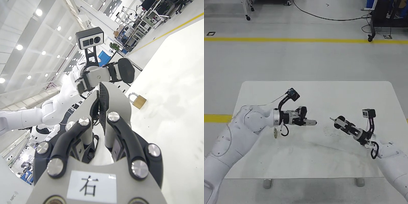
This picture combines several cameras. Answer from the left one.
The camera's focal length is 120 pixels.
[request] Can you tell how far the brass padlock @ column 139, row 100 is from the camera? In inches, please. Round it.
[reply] Its depth is about 17 inches.
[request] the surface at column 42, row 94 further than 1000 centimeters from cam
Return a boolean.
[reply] False
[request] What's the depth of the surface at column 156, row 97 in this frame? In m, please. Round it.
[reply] It's 0.38 meters away.
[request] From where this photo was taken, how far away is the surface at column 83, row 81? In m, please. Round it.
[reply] The depth is 0.30 meters.
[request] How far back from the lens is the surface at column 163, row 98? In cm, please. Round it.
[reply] 35 centimeters from the camera.
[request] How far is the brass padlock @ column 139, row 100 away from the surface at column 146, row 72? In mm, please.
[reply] Somewhere around 233 millimeters.
